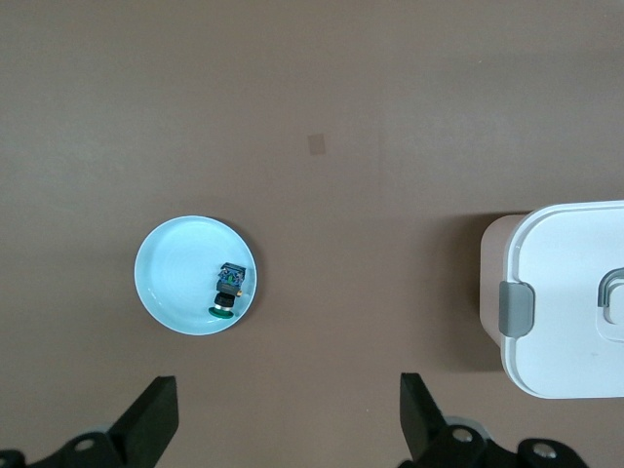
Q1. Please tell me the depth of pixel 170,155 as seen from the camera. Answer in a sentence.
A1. Relative to the camera, pixel 170,155 sits at a depth of 561mm.

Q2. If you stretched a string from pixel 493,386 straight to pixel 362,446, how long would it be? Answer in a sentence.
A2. In the real scene, pixel 493,386 and pixel 362,446 are separated by 238mm, point to point.

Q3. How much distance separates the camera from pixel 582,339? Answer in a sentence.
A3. From the lens, pixel 582,339 is about 436mm away.

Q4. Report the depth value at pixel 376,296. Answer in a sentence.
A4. The camera's distance to pixel 376,296 comes out to 591mm.

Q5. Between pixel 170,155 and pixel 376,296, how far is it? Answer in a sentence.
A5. In the real scene, pixel 376,296 and pixel 170,155 are separated by 381mm, point to point.

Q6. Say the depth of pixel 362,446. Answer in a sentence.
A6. In camera coordinates, pixel 362,446 has a depth of 627mm.

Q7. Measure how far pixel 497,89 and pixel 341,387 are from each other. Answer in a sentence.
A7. Measured in 3D, the distance from pixel 497,89 to pixel 341,387 is 515mm.

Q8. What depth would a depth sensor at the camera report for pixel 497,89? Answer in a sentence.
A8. The picture puts pixel 497,89 at a depth of 547mm.

